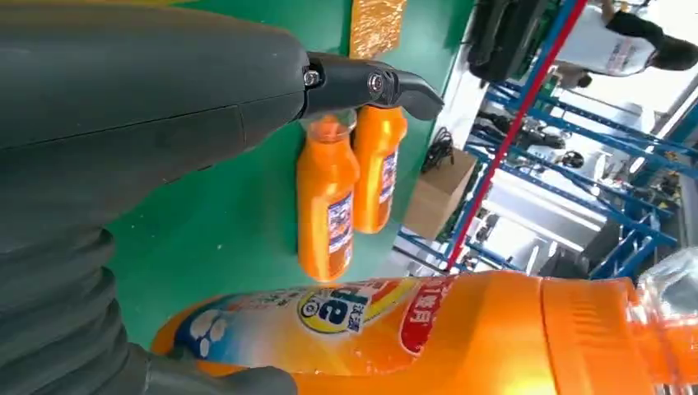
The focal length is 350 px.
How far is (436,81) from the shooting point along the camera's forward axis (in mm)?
744
